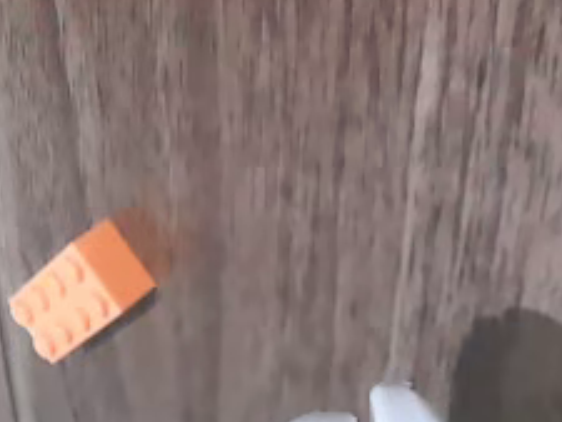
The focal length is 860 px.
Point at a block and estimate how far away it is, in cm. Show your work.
Location: (93, 278)
Edges: (54, 258), (103, 327)
Apparent size = sqrt((103 - 54)^2 + (327 - 258)^2) = 85 px
Real size: about 1.7 cm
Distance from the camera = focal length * real size / apparent size = 860 * 1.7 / 85 = 17.2 cm
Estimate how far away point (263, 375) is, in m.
0.167
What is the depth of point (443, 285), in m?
0.134
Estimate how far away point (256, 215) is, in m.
0.153
